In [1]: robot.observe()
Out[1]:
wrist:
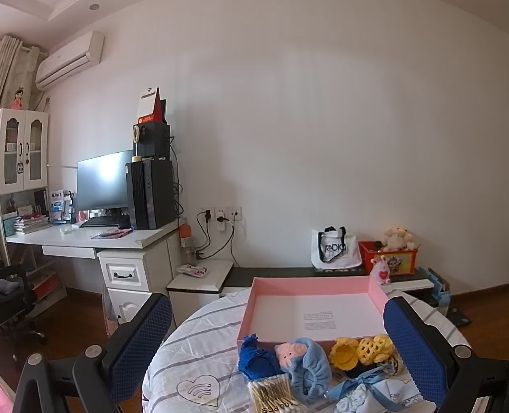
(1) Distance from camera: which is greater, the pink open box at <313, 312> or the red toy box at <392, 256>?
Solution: red toy box
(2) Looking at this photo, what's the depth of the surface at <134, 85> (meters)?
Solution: 1.48
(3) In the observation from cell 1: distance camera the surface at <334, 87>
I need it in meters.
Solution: 1.34
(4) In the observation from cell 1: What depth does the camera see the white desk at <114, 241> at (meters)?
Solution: 1.11
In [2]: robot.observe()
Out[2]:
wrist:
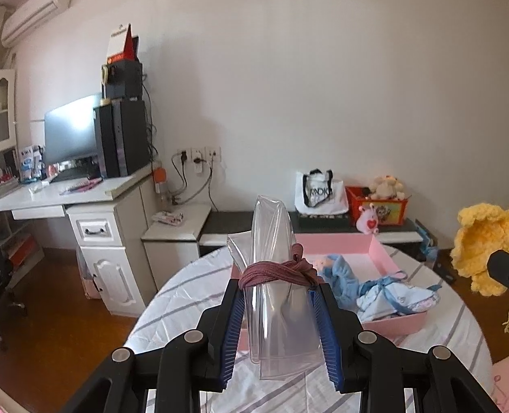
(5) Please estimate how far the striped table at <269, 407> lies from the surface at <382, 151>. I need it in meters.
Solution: 1.43
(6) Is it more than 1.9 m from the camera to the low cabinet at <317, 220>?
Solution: no
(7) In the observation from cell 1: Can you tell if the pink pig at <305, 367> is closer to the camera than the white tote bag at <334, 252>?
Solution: yes
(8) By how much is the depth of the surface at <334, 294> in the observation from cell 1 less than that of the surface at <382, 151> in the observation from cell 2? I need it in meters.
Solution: 0.83
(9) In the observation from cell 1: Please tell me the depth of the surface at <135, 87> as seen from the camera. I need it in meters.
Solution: 1.49
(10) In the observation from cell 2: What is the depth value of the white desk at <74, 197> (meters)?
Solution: 0.94
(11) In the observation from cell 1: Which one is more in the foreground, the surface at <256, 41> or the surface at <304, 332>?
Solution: surface at <304, 332>
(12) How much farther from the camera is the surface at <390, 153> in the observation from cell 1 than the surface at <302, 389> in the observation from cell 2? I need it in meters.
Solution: 1.11
